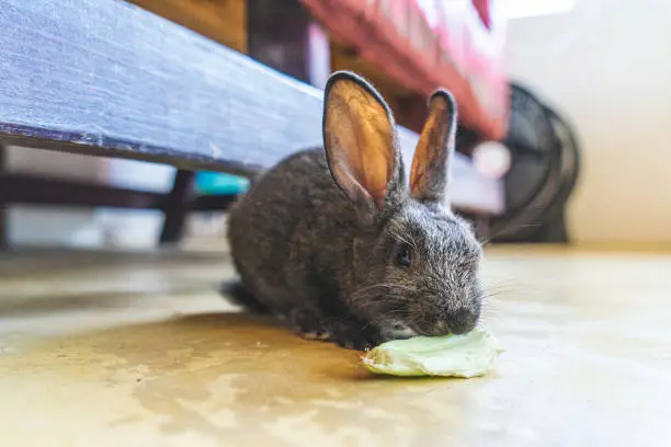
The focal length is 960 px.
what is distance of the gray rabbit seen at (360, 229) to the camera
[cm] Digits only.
64.8
